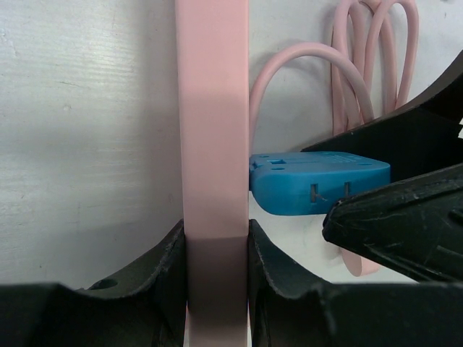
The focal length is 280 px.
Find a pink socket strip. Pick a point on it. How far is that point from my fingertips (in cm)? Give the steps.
Where the fingertips would meet: pixel (220, 222), depth ≈ 14.8 cm
Pink socket strip: pixel (213, 108), depth ≈ 10.5 cm
Ahead = object depth − fingertip depth = 10.5 − 14.8 = -4.3 cm
Right of the fingertips ≈ 0.0 cm
Down from the fingertips ≈ -4.9 cm
Distance = √(ahead² + right² + down²) = √((-4.3)² + 0.0² + (-4.9)²) = 6.5 cm
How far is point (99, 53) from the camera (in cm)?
12.0
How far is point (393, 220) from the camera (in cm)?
8.4
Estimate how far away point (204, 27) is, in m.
0.099
